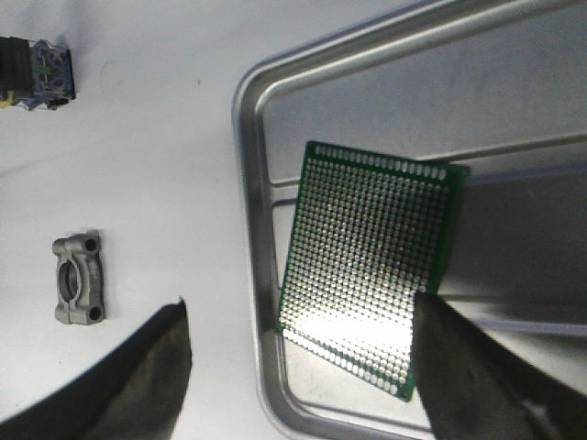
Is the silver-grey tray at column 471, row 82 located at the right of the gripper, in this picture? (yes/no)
Yes.
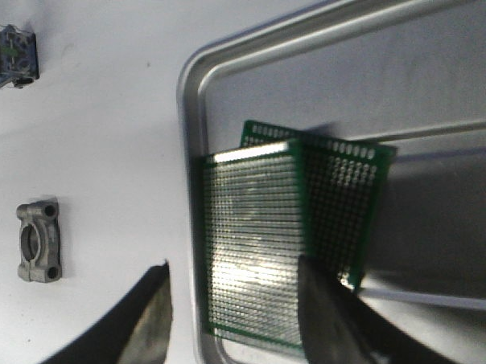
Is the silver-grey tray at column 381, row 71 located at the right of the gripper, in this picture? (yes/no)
Yes.
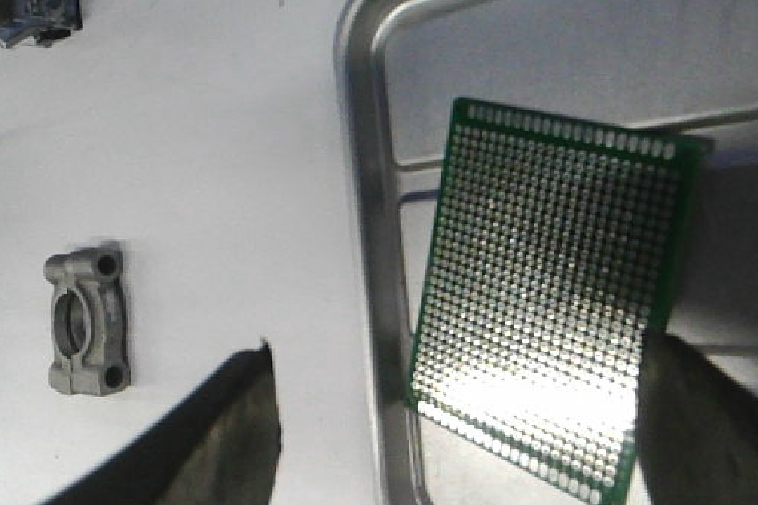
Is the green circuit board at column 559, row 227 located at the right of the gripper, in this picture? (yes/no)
Yes.
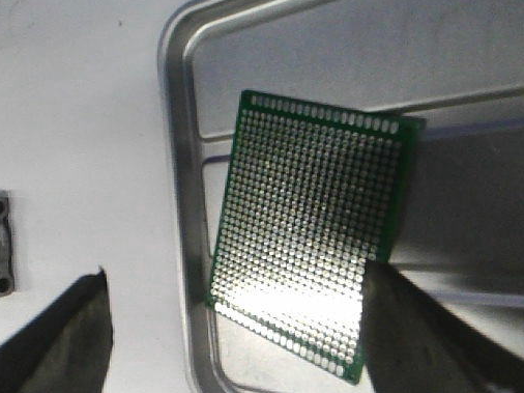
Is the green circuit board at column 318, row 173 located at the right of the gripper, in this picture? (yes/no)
Yes.
